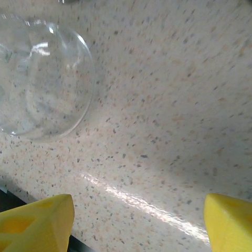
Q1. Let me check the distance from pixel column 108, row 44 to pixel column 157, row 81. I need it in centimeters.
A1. 6.0 cm

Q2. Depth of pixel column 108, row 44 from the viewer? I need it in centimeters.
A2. 18.5 cm

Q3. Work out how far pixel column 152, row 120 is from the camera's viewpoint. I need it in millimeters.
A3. 165 mm

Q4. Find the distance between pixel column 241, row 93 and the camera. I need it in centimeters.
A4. 14.0 cm

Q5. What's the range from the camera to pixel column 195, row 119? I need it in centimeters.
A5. 15.2 cm

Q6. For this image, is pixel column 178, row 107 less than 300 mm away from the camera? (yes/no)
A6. yes

